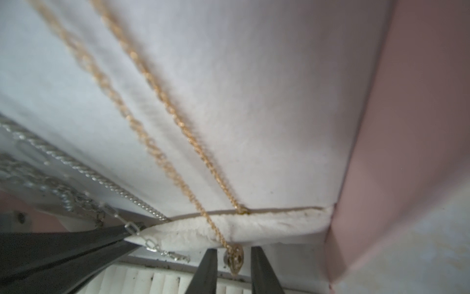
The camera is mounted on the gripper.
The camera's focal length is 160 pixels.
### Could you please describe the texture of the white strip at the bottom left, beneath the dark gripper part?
Parallel ridges

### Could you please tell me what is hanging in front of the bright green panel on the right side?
The panel on the right side is actually pink, not green, and nothing appears to be hanging in front of it.

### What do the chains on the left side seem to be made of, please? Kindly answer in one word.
Metal

